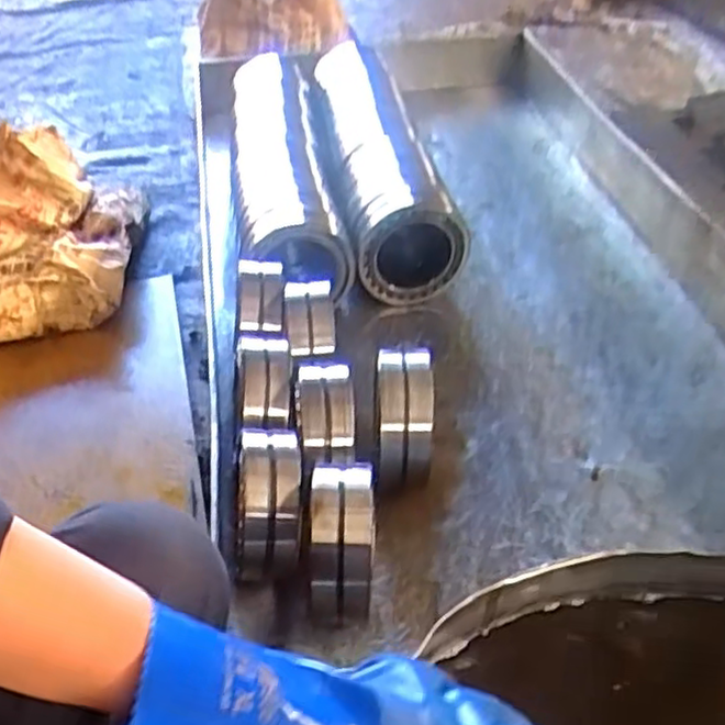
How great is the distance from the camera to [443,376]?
3.642 feet

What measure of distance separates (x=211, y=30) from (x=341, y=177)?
3.634ft

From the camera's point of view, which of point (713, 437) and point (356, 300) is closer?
point (713, 437)

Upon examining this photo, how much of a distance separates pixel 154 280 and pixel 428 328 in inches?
22.05

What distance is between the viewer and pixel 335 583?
0.718 m

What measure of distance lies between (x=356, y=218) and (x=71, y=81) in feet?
4.780

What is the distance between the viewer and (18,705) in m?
0.359

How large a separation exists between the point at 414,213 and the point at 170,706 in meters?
0.926

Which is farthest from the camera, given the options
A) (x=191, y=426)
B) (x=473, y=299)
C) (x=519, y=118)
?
(x=519, y=118)

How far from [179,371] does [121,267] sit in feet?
0.789

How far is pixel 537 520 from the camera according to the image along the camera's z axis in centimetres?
90.5

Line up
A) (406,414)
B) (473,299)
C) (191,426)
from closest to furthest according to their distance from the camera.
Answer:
(406,414) < (191,426) < (473,299)

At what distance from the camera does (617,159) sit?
138.2cm

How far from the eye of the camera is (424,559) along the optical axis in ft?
2.944

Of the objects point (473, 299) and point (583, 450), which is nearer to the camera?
point (583, 450)

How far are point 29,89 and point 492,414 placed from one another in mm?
1862

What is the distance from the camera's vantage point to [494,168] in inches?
63.08

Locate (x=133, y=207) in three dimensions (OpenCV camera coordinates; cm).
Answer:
(-47.5, -31.0, 156.0)

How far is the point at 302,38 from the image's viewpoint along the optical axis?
79.71 inches

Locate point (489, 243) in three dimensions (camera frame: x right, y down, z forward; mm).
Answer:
(210, -198, 1470)

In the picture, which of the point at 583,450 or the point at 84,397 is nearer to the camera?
the point at 583,450

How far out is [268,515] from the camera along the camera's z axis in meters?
0.762

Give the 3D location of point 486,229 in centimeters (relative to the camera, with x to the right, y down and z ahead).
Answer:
(20.4, -22.3, 147.3)
